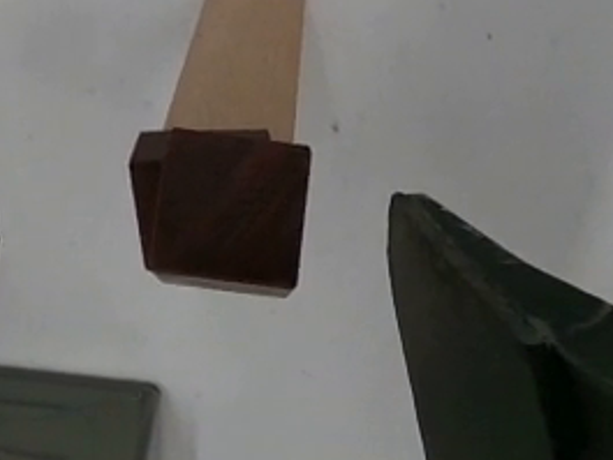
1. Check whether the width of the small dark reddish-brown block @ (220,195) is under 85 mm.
yes
